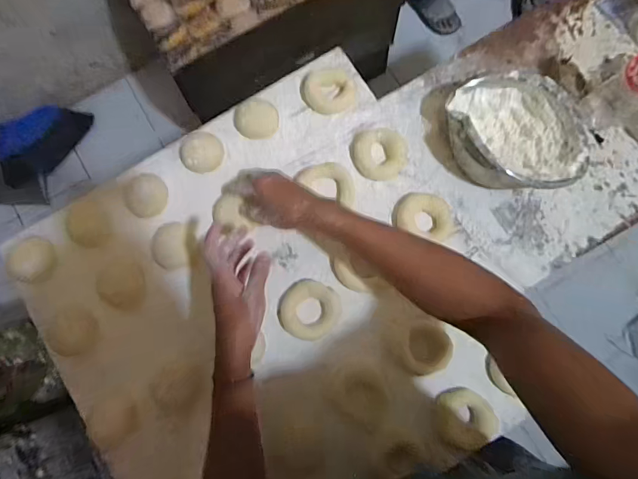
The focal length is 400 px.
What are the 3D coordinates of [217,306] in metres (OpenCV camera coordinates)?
(-0.109, 0.071, 0.421)

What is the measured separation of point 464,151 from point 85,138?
142.4 centimetres

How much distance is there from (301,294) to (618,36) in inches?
26.99

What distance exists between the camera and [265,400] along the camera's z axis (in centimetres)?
50.2

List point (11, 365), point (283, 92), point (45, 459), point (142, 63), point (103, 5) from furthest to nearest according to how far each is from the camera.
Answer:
point (142, 63)
point (103, 5)
point (11, 365)
point (45, 459)
point (283, 92)

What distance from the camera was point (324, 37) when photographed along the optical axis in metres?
1.140

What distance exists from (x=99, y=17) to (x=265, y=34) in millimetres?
621

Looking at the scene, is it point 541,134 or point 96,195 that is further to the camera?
point 541,134

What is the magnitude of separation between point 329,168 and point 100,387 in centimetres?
41.9

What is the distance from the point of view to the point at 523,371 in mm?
344

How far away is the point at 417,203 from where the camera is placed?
1.808ft

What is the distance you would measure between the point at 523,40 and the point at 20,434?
47.16 inches

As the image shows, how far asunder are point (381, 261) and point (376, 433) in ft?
0.785

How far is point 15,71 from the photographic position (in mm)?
1279

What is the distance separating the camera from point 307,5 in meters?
1.023

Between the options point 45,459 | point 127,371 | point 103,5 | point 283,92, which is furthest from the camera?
point 103,5

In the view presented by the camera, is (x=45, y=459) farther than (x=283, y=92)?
Yes

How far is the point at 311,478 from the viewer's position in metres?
0.487

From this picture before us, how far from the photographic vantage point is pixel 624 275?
1359mm

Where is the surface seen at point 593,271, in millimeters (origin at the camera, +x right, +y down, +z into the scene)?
(965, 113, 1421)

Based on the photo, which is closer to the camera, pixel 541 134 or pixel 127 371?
pixel 127 371

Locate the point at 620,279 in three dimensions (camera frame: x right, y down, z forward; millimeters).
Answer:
(1020, 137, 1367)

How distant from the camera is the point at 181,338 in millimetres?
535
